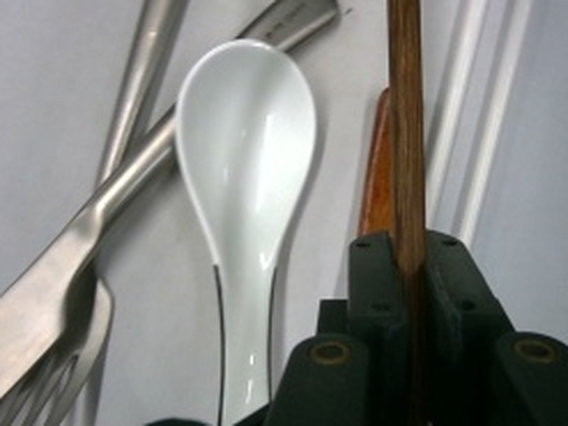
Prompt: I'd like the distance from the camera to the fork at (56,364).
Response: 16.1 centimetres

Prompt: Pick the nearer of pixel (325,14) and pixel (323,369).
Response: Pixel (323,369)

Prompt: What's the camera depth reading for the knife at (47,295)?
Response: 15.6 centimetres

Prompt: Quick one: depth of pixel (31,295)?
Response: 15.6 centimetres

Prompt: Tell me the distance from the viewpoint to pixel (426,120).
Response: 17.1 centimetres

Prompt: I'd like to know the distance between the knife at (47,295) and the fork at (56,364).
Response: 2.3 centimetres

Prompt: Pixel (44,164) — depth?
Response: 17.6 centimetres

